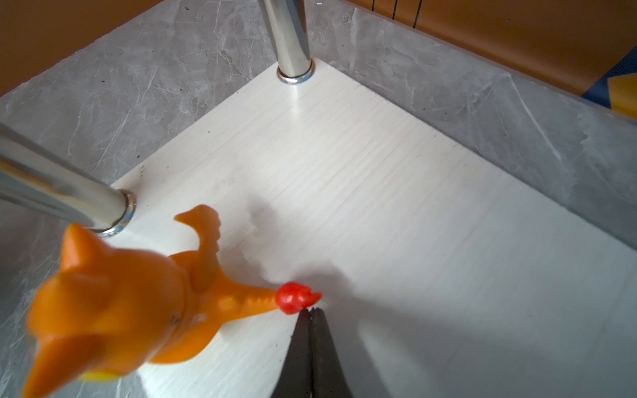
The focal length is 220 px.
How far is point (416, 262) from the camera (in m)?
0.109
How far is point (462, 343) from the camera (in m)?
0.094
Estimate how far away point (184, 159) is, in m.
0.154
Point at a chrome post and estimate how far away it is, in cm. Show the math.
Position in the image: (284, 13)
Opposite edges: (272, 42), (307, 36)
Apparent span = sqrt((307 - 272)**2 + (42 - 36)**2) = 36 px
Actual span ~ 2.5 cm
Depth = focal length * actual span / apparent span = 220 * 2.5 / 36 = 15.3 cm
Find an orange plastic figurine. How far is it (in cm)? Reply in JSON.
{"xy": [127, 307], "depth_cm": 6.4}
